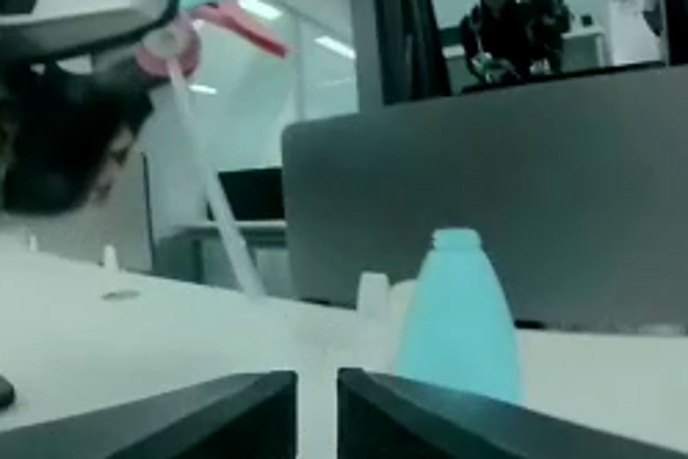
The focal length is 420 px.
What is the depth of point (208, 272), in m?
2.260
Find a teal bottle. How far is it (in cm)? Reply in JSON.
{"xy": [457, 341], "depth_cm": 20.5}
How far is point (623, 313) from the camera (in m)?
0.326
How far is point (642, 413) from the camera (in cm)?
22.3
